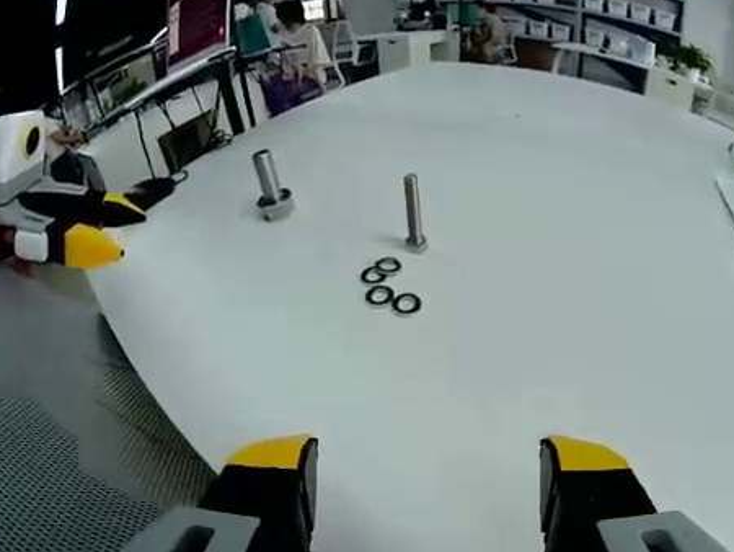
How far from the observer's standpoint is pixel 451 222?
0.283 m

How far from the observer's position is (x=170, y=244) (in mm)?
350

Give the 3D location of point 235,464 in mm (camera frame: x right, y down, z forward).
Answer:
(-39, 53, 83)

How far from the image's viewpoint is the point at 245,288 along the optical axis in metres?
0.265

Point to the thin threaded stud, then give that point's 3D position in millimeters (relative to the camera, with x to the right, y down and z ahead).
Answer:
[413, 211], at (33, -46, 242)

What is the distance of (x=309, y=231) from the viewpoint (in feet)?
1.008

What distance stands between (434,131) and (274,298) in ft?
1.128

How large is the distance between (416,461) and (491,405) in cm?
4.9

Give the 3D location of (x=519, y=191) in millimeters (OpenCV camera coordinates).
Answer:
(147, -84, 307)

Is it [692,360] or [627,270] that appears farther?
[627,270]

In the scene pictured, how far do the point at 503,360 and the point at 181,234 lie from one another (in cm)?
35.7

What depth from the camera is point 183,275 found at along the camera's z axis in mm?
298

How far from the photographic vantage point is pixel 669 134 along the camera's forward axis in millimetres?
429

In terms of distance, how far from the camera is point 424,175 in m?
0.353

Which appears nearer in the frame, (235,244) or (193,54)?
(235,244)

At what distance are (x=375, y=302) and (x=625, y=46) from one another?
3.453 meters

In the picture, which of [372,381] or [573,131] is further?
[573,131]

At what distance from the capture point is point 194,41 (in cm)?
60.9
